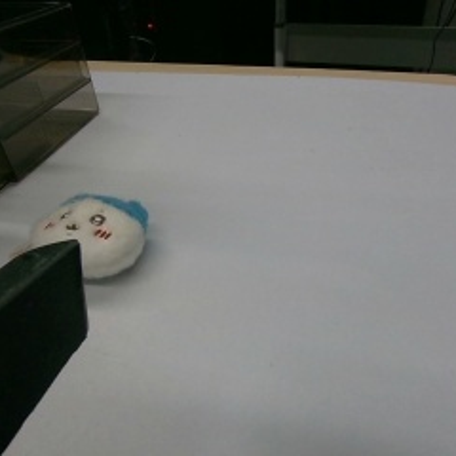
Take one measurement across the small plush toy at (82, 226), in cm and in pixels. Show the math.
Actual size ≈ 5.6 cm
Endpoints: (52, 213), (139, 252)
Size in pixels = √((139 − 52)² + (252 − 213)²) = 95 px
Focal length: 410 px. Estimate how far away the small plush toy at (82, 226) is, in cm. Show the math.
Distance from the camera = focal length × actual size / size in pixels = 410 × 5.6 / 95 = 24.2 cm
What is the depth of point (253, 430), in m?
0.166
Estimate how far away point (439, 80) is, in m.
0.479
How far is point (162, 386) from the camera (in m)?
0.183
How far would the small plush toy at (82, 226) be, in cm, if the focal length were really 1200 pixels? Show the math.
Distance from the camera = focal length × actual size / size in pixels = 1200 × 5.6 / 95 = 70.7 cm
